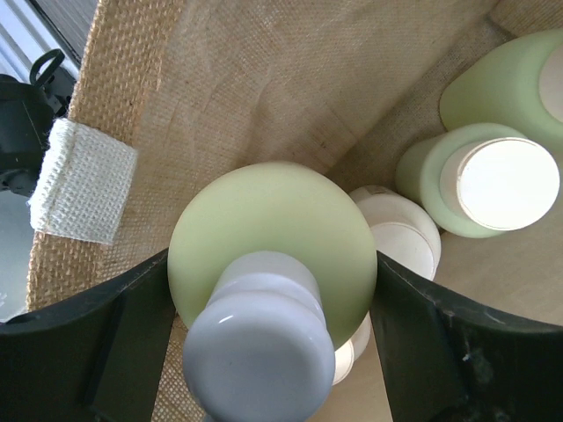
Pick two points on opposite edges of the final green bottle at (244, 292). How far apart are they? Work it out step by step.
Real size ~ 7.0 cm
Edge pixels: (171, 292), (373, 292)
Size in the image = 373 - 171 = 202 px
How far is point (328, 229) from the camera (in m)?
0.109
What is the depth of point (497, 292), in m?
0.326
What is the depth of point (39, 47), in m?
0.382
